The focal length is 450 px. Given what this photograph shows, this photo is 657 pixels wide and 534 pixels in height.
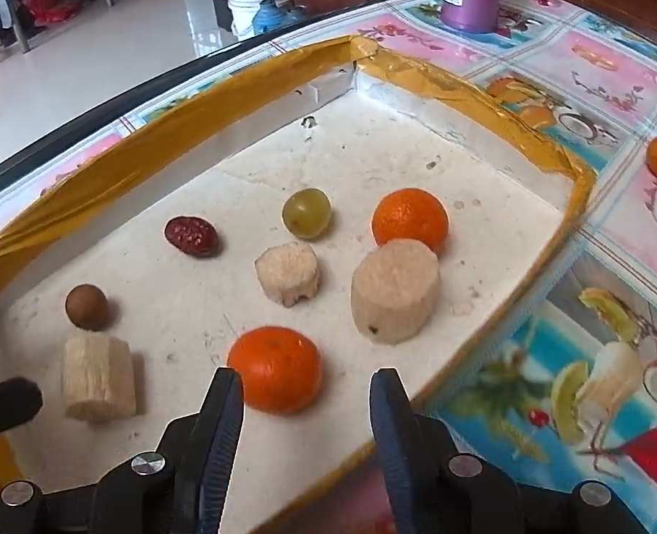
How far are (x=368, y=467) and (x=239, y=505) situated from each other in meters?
0.050

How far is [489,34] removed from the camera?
38.7 centimetres

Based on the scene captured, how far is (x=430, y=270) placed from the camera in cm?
17.1

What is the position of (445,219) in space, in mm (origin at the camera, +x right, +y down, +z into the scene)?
(53, -21, 197)

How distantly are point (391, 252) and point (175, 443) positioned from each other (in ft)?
0.398

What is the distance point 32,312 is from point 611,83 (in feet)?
1.600

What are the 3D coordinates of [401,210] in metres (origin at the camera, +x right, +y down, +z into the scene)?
(0.032, -0.025, 0.193)

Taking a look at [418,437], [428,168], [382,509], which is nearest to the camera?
[418,437]

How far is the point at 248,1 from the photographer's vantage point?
156.8cm

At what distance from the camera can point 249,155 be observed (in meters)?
0.263

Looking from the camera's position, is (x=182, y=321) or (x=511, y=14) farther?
(x=511, y=14)

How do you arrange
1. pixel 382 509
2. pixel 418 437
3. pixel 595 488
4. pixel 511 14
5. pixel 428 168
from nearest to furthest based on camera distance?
1. pixel 595 488
2. pixel 418 437
3. pixel 382 509
4. pixel 428 168
5. pixel 511 14

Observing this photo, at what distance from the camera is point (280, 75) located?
0.253 metres

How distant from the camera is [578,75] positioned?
33.7cm

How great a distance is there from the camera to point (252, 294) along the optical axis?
0.669ft

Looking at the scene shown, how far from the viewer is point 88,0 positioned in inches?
117.91

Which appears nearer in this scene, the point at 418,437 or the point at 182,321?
the point at 418,437

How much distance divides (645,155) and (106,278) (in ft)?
1.215

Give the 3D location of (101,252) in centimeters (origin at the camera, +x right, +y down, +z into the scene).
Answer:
(-12.4, -0.8, 22.2)

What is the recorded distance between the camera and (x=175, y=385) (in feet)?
0.579

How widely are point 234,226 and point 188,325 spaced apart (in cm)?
6.1

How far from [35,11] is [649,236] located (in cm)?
422.2

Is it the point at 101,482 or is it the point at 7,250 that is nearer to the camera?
the point at 101,482
